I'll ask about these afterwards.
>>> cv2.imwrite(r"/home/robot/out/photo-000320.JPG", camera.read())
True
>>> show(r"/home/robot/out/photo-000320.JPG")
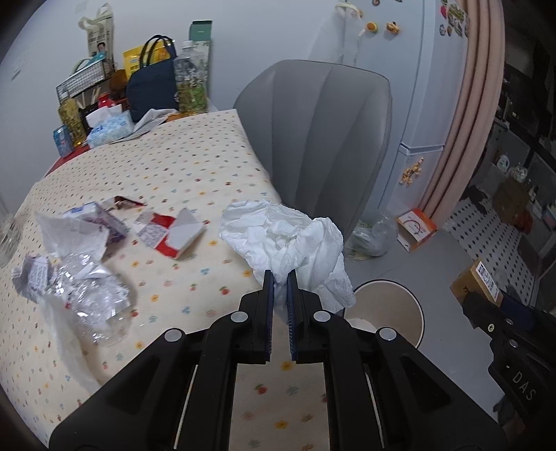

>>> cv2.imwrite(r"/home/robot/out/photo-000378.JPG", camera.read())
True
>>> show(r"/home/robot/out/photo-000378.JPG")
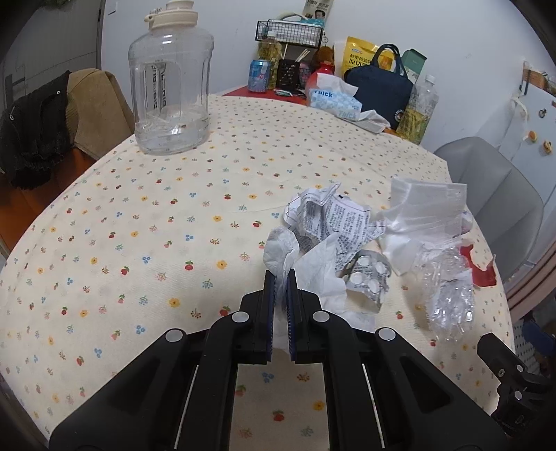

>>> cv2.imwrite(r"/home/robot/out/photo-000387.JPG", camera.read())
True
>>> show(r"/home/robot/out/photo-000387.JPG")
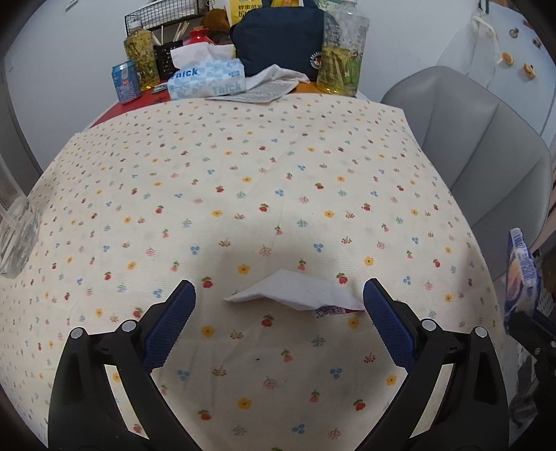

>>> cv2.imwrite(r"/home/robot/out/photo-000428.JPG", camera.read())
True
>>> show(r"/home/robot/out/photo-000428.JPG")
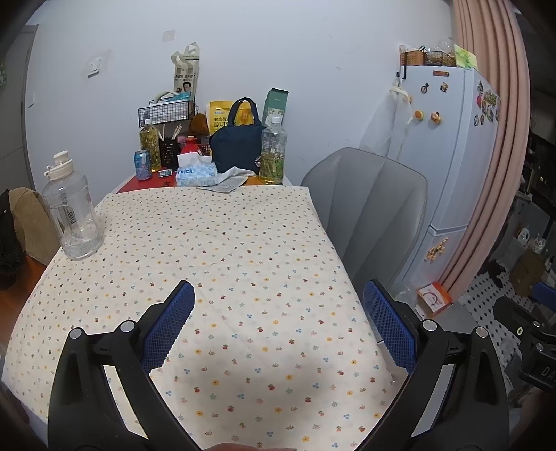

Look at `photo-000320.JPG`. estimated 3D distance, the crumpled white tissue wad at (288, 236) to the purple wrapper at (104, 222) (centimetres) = 18.0
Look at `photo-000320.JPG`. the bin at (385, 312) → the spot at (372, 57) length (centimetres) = 107.6
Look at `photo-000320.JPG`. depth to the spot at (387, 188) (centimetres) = 97.5
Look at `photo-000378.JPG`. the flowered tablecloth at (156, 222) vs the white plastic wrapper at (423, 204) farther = flowered tablecloth
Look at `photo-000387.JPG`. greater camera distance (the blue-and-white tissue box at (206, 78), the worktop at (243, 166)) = blue-and-white tissue box
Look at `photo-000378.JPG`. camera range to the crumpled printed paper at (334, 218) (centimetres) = 16.5
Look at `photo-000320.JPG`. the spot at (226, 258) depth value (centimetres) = 19.5
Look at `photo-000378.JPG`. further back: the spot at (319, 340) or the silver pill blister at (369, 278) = silver pill blister at (369, 278)
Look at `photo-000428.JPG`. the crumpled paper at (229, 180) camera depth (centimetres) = 72.1
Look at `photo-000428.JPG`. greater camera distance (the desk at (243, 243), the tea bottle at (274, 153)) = tea bottle
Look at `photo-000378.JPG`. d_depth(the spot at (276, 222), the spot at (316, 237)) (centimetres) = 4.7
